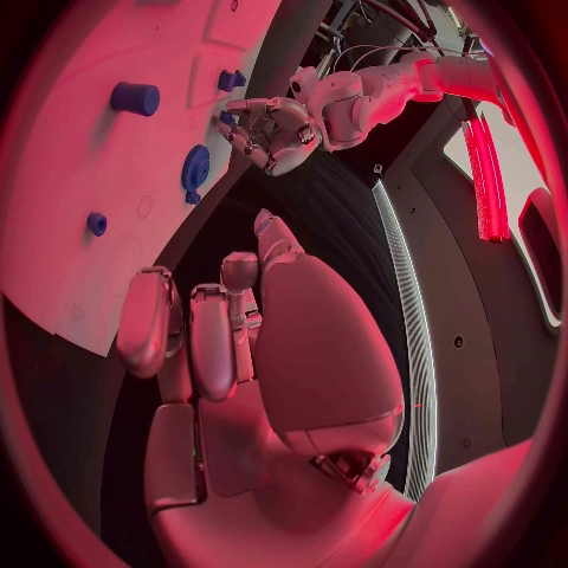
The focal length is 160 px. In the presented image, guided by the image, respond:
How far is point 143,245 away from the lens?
0.206m

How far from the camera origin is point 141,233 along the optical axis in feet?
0.625

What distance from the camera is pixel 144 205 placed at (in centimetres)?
17.5

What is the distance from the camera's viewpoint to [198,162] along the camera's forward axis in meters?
0.235

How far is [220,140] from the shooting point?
0.296 meters

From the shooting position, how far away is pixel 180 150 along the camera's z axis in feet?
0.638

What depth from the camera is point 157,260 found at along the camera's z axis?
26.3 cm

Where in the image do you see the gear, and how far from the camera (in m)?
[195, 169], 0.239 m

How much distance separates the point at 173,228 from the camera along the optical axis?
0.923 ft
